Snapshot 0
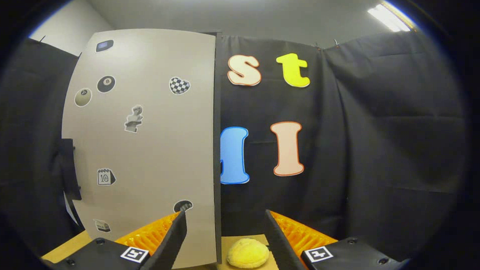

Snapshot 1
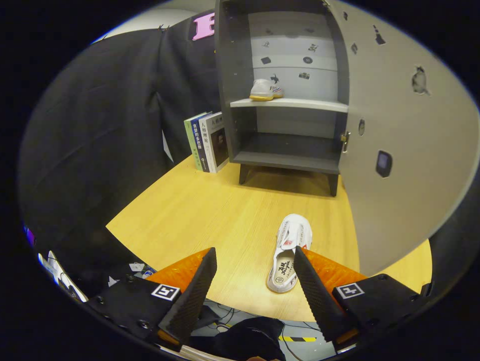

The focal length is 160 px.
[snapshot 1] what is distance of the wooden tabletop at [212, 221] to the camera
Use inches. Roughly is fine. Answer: 18
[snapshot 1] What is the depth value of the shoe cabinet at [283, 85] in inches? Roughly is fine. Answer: 21
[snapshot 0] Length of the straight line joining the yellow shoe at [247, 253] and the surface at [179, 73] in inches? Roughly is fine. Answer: 27
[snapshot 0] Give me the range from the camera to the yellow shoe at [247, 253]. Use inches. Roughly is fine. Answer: 18
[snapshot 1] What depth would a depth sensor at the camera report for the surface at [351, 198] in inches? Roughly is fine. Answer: 12
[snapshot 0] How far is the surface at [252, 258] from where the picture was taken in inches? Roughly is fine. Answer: 17
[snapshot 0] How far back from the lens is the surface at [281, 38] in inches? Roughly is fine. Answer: 35
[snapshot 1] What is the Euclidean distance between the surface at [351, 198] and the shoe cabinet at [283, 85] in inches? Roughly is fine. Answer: 22
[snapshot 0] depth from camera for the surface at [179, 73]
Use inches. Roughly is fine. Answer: 12
